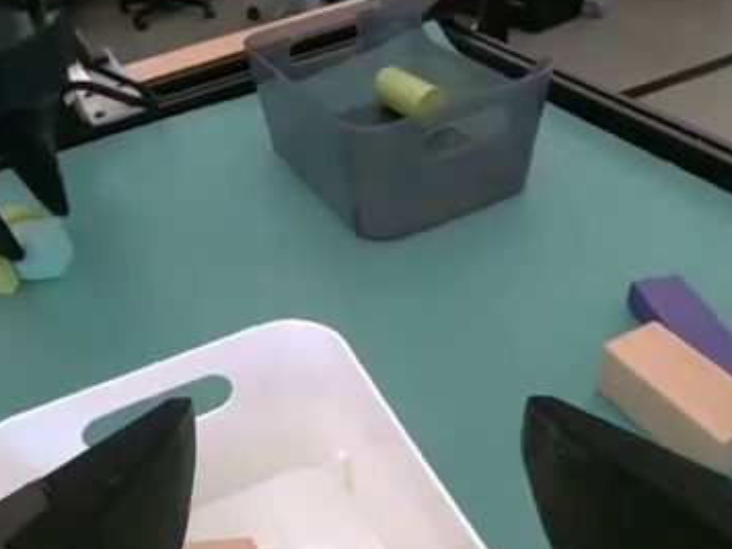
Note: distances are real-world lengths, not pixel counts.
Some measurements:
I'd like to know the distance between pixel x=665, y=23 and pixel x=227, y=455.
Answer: 286.7 cm.
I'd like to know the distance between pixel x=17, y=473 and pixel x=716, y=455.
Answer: 25.3 cm.
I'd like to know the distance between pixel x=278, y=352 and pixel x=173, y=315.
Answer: 14.5 cm.
